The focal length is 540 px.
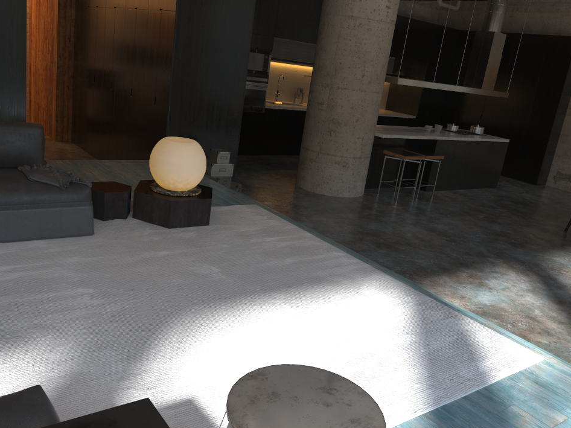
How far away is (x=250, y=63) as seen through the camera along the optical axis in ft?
31.2

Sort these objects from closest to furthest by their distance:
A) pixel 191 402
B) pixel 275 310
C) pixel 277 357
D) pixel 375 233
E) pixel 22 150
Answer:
1. pixel 191 402
2. pixel 277 357
3. pixel 275 310
4. pixel 22 150
5. pixel 375 233

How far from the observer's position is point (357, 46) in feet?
24.1

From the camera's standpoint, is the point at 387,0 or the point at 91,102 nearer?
the point at 387,0

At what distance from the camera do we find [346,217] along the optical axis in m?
6.94

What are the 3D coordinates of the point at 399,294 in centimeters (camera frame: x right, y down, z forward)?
(76, 54, 359)

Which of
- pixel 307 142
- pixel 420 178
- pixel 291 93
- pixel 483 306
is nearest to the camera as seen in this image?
pixel 483 306

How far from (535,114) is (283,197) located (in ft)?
22.2

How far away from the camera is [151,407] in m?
1.55

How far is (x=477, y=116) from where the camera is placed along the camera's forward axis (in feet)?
40.5

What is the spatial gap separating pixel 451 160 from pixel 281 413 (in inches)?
334

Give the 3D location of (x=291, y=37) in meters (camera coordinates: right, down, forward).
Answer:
(0.12, -3.26, 9.85)

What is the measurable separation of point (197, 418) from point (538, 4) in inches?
480

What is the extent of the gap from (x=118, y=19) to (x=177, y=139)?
3620 millimetres

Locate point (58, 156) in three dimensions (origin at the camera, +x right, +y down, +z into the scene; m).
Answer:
(-3.37, -0.85, 7.89)

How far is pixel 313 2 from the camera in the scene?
9.90 meters

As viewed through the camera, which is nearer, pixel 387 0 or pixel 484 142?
pixel 387 0

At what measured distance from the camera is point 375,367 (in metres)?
2.67

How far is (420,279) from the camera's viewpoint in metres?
5.19

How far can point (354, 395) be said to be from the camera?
160 centimetres

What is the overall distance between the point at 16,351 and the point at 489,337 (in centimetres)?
252

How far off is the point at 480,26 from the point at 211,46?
880cm

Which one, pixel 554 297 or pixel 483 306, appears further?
pixel 554 297
